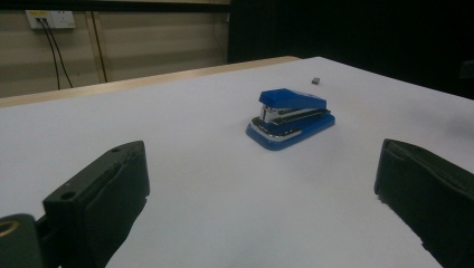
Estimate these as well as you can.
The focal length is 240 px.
1. Planning a pinch grasp on the stapler at x=295, y=116: how wide is it in cm? Number only.
7.0
